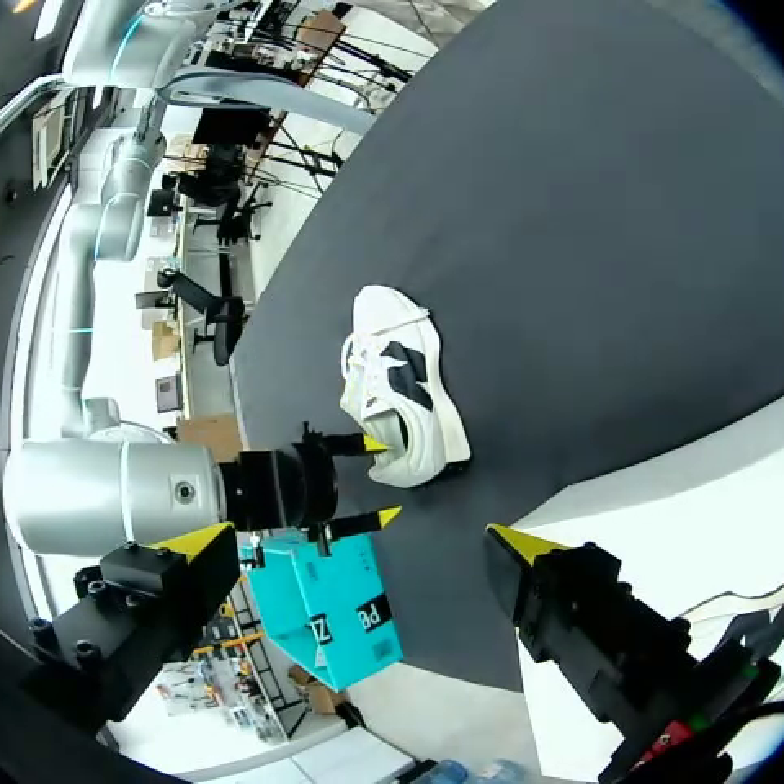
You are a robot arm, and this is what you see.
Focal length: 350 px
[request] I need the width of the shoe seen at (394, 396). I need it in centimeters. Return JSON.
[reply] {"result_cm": 13.0}
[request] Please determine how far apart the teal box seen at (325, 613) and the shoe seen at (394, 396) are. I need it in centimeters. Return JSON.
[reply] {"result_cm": 39.2}
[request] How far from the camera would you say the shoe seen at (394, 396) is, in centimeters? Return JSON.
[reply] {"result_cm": 39.7}
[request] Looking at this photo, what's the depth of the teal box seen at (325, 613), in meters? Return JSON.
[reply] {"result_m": 0.502}
